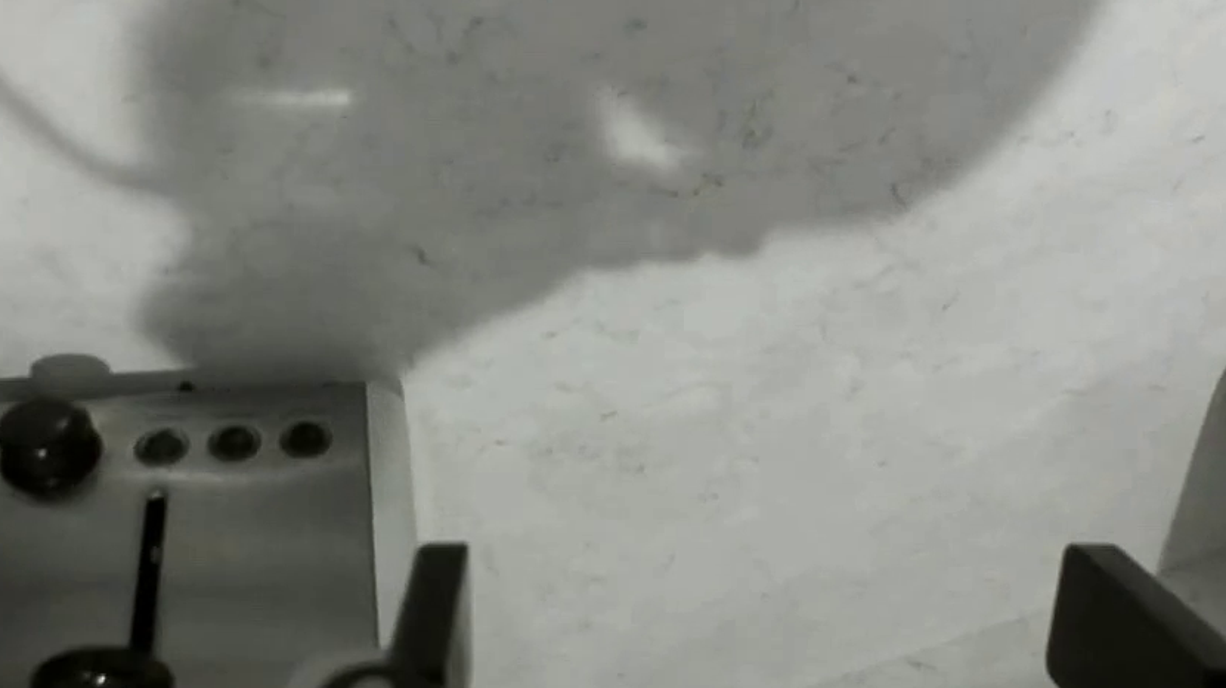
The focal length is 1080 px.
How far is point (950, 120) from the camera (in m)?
0.350
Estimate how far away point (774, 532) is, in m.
0.516
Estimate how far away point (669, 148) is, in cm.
34.2
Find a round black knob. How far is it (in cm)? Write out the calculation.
Location: (45, 428)
Edges: (48, 399), (48, 496)
Size in pixels = 496 - 399 = 97 px
Actual size ≈ 2.9 cm
Depth = focal length * actual size / size in pixels = 1080 * 2.9 / 97 = 32.3 cm
